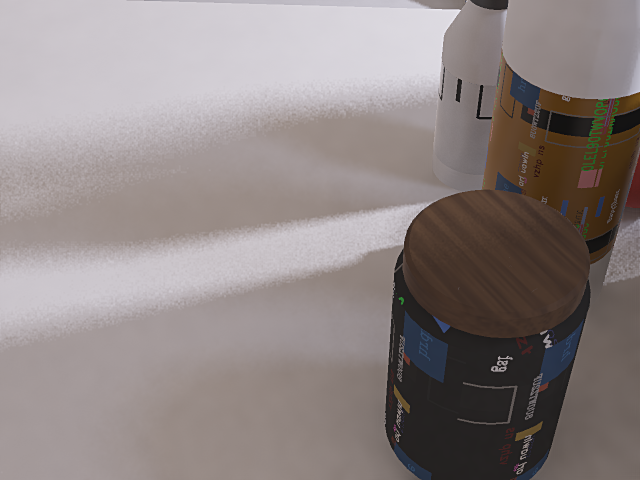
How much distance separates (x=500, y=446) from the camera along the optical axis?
1.418 ft

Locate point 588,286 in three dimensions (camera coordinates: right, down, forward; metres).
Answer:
(0.114, 0.020, 0.415)

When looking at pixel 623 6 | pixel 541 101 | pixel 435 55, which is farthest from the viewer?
pixel 435 55

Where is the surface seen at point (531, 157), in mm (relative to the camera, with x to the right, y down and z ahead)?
(103, -40, 475)

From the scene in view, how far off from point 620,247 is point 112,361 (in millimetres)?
304

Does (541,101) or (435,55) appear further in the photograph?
(435,55)

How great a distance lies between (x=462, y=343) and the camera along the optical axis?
39.1 centimetres

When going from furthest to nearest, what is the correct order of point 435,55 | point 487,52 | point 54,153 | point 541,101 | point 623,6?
point 435,55 > point 54,153 > point 487,52 > point 541,101 > point 623,6

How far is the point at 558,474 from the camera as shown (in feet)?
1.556

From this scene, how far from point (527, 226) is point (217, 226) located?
0.243 m

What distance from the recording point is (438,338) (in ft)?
1.296

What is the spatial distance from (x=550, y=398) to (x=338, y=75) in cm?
36.4

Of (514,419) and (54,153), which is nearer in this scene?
(514,419)

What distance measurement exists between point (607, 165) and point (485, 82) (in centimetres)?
11.8

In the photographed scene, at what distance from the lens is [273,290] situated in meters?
0.564

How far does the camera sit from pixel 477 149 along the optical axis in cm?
60.1

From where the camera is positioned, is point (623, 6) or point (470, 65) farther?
point (470, 65)

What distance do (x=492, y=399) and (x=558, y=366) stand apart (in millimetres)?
31

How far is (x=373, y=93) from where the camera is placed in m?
0.704

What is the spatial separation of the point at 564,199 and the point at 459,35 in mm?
132

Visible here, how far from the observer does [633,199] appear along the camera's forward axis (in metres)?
0.588

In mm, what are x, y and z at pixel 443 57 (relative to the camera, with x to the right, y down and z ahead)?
(73, -108, 582)

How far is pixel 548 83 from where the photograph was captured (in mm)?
445
